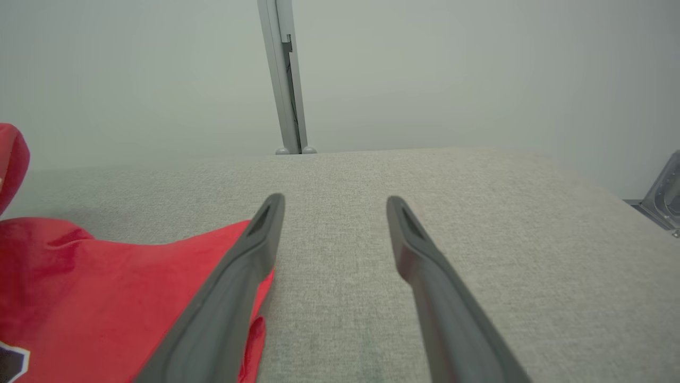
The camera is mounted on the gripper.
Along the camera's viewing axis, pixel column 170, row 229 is 24 cm out.
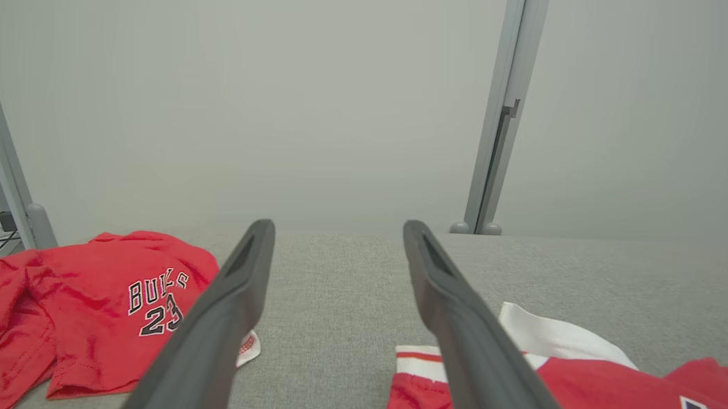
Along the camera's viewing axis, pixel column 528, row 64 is 62 cm out.
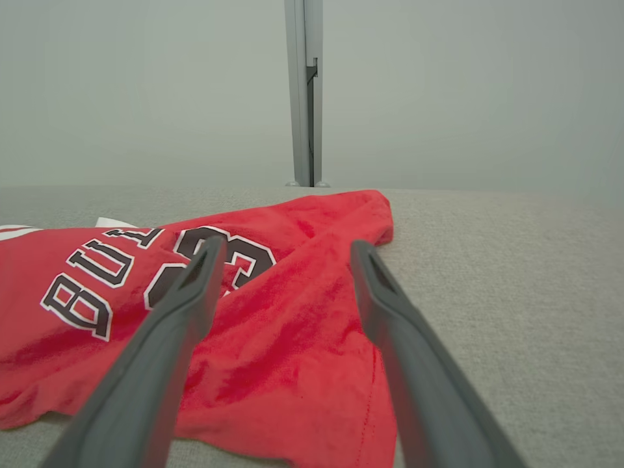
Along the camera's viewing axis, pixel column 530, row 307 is 24 cm out.
